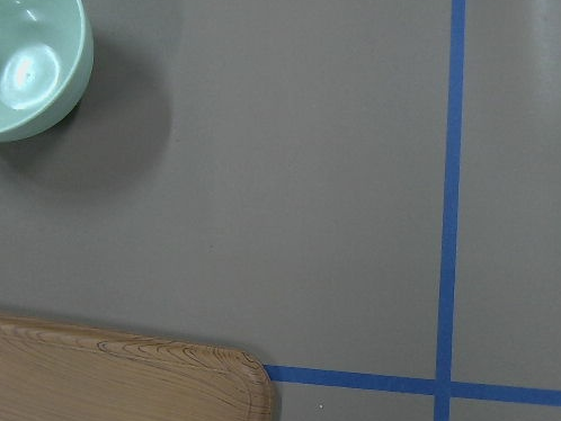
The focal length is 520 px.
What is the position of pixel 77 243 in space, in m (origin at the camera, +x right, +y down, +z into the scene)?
(-0.142, 0.023, 0.374)

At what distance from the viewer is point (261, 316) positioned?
1.156 ft

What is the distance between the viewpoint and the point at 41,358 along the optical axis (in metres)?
0.35

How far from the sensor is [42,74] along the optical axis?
39.7 cm

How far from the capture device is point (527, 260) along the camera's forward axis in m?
0.34

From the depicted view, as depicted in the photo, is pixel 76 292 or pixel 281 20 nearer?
pixel 76 292

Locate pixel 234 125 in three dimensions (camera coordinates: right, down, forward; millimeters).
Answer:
(-33, -61, 383)

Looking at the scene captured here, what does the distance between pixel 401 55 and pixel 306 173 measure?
4.42 inches

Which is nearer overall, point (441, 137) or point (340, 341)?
point (340, 341)

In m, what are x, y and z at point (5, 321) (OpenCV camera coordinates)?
(-0.186, 0.075, 0.360)

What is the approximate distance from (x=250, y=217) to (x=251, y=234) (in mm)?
12

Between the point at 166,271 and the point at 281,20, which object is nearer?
the point at 166,271

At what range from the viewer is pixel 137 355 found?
0.35 metres

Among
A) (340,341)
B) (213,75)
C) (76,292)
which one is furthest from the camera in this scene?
(213,75)

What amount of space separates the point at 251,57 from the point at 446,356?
252mm

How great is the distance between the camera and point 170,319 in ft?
1.17

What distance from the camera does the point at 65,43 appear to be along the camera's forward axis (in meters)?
0.39

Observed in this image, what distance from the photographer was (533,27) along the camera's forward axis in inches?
14.90

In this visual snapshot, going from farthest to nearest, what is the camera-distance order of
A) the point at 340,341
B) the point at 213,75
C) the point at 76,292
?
the point at 213,75, the point at 76,292, the point at 340,341

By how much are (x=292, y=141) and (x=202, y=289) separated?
0.401 ft

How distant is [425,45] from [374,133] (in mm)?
77

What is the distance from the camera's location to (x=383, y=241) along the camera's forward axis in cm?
35.6

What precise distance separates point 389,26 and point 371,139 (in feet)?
0.29
